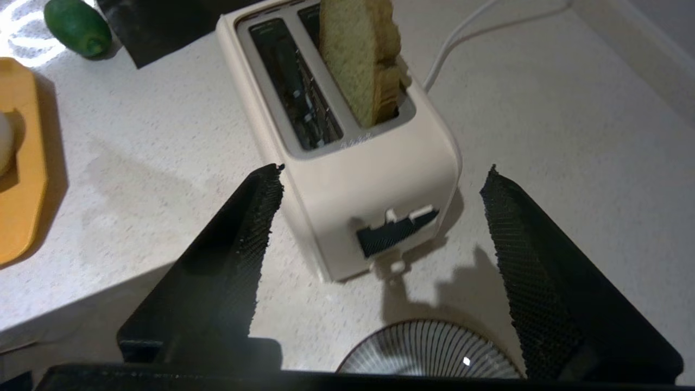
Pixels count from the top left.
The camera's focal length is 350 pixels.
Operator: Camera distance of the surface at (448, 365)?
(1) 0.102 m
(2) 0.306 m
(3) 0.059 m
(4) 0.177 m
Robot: (2) 0.306 m
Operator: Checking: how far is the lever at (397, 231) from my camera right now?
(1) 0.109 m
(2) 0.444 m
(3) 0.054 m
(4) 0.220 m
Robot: (4) 0.220 m
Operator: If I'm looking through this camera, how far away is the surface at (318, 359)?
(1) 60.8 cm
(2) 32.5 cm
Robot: (2) 32.5 cm
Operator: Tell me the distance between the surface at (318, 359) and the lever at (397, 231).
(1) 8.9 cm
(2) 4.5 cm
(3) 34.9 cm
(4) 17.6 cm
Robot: (4) 17.6 cm
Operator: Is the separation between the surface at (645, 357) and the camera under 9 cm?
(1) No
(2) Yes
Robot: (2) Yes
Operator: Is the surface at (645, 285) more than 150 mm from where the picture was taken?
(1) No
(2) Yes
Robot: (2) Yes
